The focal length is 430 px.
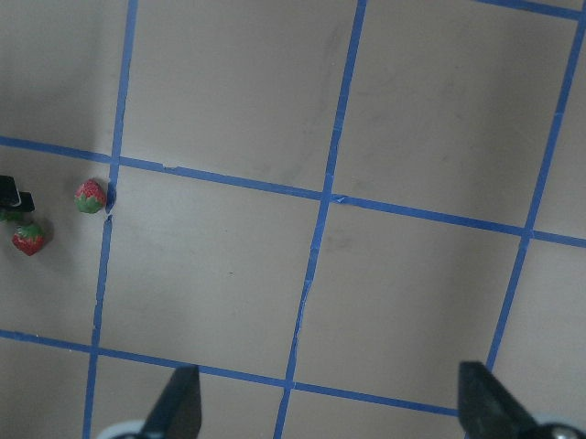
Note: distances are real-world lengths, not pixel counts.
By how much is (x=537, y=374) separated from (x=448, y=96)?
357mm

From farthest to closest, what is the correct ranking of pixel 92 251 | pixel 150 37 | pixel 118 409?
pixel 118 409 → pixel 92 251 → pixel 150 37

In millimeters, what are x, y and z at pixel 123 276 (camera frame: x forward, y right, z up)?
(510, -205, -67)

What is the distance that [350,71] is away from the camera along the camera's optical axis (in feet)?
1.53

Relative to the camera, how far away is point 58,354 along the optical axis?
1.731 feet

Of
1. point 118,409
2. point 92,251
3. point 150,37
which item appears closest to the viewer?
point 150,37

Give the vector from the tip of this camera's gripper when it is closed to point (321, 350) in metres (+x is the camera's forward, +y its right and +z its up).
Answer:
(0.362, 0.022, -0.102)

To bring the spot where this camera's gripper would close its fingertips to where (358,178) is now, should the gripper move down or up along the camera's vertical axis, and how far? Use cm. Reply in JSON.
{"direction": "up", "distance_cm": 10.6}

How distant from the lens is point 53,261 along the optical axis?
1.663 ft

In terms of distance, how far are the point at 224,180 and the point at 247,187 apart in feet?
0.09

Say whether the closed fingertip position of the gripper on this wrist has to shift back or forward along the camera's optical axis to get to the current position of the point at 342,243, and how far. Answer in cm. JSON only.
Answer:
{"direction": "forward", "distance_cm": 33.8}

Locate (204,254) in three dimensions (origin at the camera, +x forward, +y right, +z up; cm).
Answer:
(50.4, -10.6, -4.0)

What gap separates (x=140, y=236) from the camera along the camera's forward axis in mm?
501

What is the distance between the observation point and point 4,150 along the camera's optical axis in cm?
48.5

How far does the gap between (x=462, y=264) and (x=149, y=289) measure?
374mm

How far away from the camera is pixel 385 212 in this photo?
1.614ft

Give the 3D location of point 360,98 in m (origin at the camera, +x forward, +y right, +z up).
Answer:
(0.470, 0.073, 0.136)

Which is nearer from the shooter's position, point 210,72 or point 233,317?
point 210,72

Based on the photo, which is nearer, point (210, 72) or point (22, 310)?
point (210, 72)

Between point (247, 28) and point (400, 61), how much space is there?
0.17m

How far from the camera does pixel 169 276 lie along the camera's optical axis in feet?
1.67

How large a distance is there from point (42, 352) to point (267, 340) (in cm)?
28.2

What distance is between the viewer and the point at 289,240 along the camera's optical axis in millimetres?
499

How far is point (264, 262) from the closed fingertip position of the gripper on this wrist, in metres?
0.35

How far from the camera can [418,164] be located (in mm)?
482

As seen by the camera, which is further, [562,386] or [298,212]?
[562,386]

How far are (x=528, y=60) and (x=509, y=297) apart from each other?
270 millimetres
